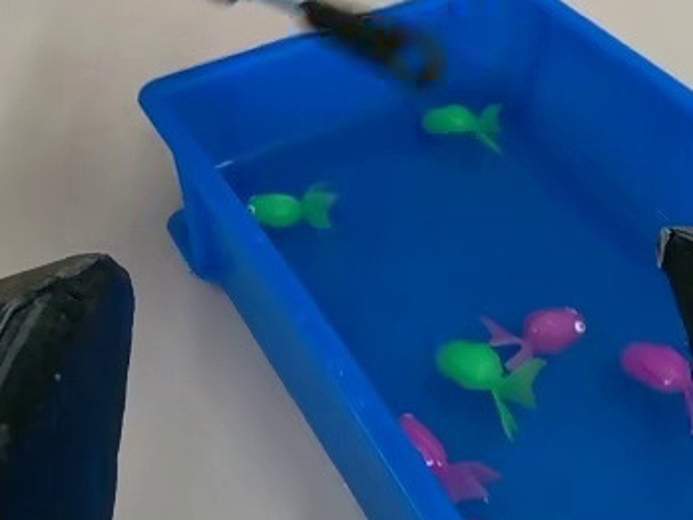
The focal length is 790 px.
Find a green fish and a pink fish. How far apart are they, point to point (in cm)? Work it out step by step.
Green fish: pixel (468, 363), depth ~ 27.3 cm
Pink fish: pixel (464, 479), depth ~ 25.4 cm
Offset across the image ~ 3.4 cm
Depth offset = 27.3 - 25.4 = 1.9 cm
Distance = sqrt(offset across the image**2 + depth offset**2) = sqrt(3.4**2 + 1.9**2) = 3.9 cm
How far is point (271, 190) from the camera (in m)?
0.337
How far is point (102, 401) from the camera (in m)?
0.082
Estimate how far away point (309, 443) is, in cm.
27.7
